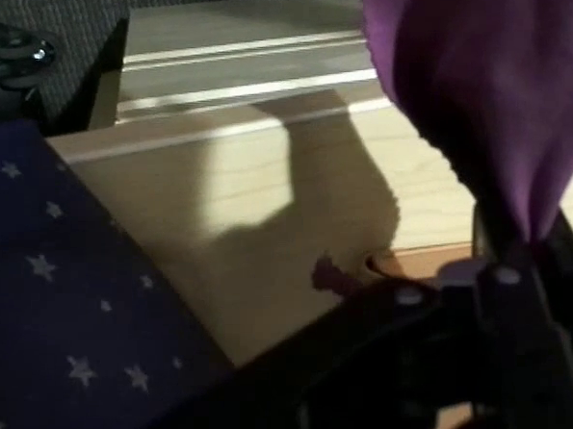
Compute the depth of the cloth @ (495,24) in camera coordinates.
5.2 inches
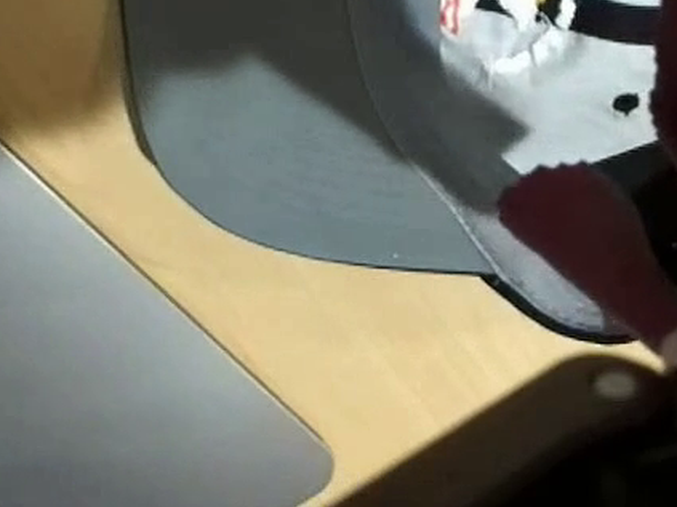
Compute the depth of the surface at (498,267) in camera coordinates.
14.4 inches
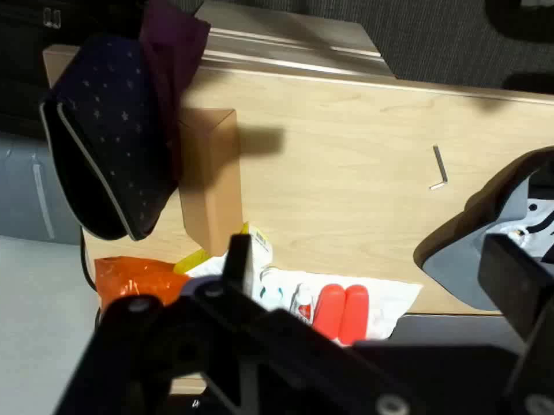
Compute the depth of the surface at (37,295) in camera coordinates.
47.2 inches
